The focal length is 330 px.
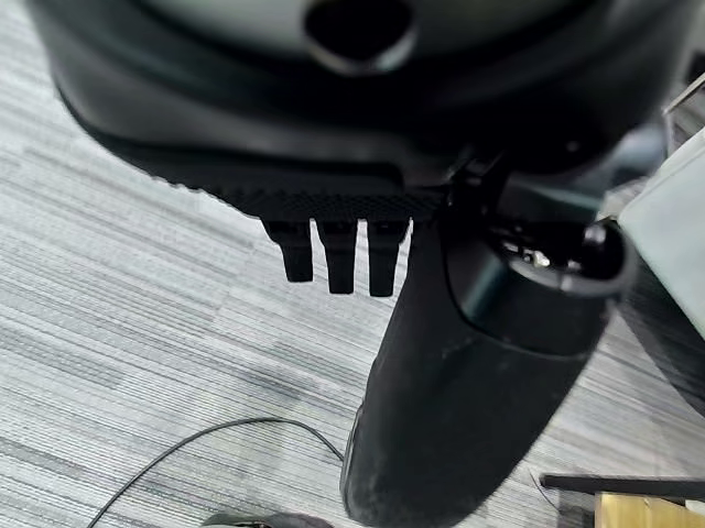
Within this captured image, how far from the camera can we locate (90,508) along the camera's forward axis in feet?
1.391

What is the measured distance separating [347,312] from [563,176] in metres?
0.590

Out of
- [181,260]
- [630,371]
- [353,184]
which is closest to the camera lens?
[353,184]

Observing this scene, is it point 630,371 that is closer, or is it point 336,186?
point 336,186

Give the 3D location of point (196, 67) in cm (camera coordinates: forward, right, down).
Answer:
(4.5, -2.3, -2.8)

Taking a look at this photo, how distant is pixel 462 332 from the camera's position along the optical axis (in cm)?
6.1

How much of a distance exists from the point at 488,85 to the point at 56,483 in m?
0.636

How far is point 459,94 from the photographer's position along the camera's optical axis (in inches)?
1.87

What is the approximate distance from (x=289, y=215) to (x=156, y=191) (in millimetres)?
674

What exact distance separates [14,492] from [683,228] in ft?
3.845

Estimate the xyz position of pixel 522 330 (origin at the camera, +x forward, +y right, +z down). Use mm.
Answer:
(58, 27, 9)

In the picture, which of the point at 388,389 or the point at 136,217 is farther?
the point at 136,217

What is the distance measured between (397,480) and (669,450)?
100.5 cm

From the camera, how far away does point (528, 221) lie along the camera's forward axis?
61mm

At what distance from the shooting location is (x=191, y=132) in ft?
0.173

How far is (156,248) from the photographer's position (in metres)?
0.580

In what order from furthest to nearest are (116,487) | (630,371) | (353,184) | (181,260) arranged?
(630,371)
(181,260)
(116,487)
(353,184)

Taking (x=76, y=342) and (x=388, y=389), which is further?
(x=76, y=342)

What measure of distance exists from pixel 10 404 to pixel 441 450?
2.067 feet

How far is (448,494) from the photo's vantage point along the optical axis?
8.4 centimetres

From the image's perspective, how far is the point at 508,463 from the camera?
0.256 ft

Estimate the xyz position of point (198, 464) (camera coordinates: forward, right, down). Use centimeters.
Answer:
(47.6, -24.2, 26.7)

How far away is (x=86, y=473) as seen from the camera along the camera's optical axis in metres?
0.437
